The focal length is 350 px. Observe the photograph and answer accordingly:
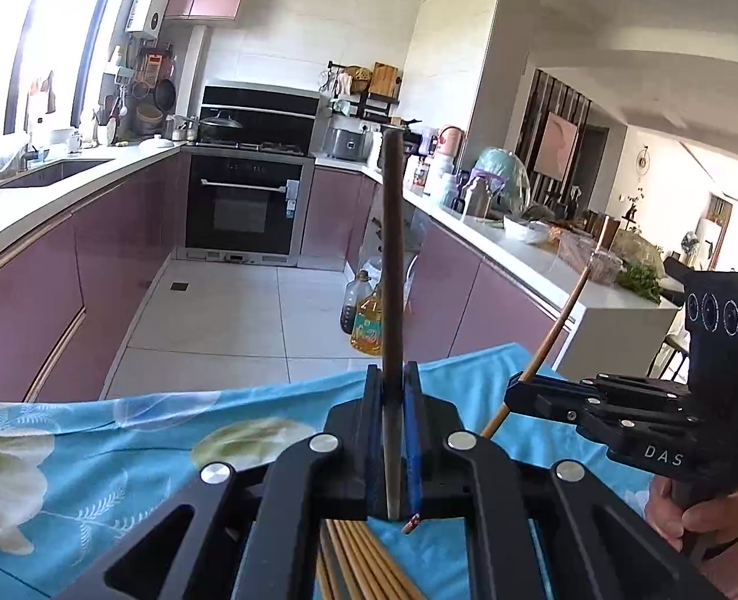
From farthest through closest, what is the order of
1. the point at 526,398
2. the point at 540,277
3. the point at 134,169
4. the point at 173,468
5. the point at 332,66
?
the point at 332,66, the point at 134,169, the point at 540,277, the point at 173,468, the point at 526,398

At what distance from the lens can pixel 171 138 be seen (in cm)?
207.6

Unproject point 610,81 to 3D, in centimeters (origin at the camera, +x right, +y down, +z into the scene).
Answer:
(250.4, -226.9, 249.7)

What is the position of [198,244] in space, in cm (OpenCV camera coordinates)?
(-119.6, -37.1, 223.6)

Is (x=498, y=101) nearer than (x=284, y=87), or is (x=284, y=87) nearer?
(x=498, y=101)

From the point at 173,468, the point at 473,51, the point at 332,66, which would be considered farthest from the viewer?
the point at 332,66

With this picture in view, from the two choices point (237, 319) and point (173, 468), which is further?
point (237, 319)

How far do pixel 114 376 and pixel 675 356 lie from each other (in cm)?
333.4

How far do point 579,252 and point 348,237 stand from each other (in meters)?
1.819

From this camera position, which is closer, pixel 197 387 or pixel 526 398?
pixel 526 398

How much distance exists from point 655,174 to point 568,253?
4.396 metres

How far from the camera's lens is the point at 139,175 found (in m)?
1.280

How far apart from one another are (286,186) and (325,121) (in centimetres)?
74.2

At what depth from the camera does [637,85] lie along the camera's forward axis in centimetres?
225.6

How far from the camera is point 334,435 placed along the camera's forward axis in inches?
3.40

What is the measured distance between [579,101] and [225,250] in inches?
160.61

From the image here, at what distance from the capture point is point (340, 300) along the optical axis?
2248mm

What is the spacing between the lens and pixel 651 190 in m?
3.511

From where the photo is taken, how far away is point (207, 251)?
227.5 centimetres

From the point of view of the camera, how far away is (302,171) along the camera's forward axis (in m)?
2.178

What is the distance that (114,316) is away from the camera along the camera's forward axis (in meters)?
1.173

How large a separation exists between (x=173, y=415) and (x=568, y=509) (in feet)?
1.249

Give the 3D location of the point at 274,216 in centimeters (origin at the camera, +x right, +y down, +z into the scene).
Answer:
(-64.3, -56.2, 229.1)
